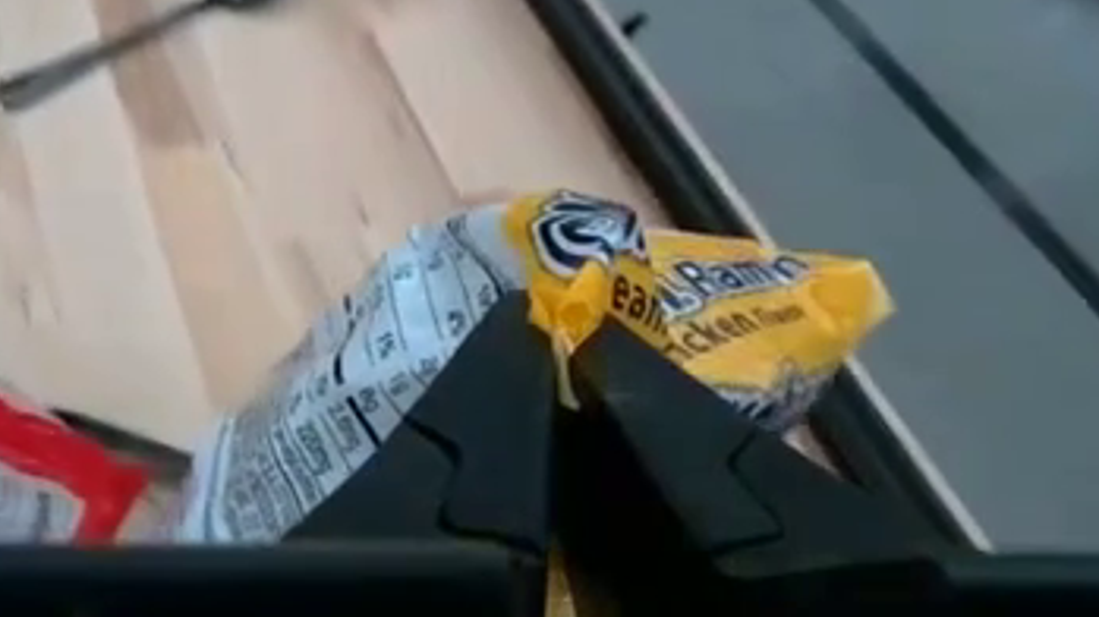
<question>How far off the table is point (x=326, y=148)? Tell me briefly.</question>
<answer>It's 0.0 centimetres up.</answer>
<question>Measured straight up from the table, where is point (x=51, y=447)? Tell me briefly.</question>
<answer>Its height is 12.5 centimetres.</answer>
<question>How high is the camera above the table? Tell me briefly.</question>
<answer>The camera is at 34.6 centimetres.</answer>
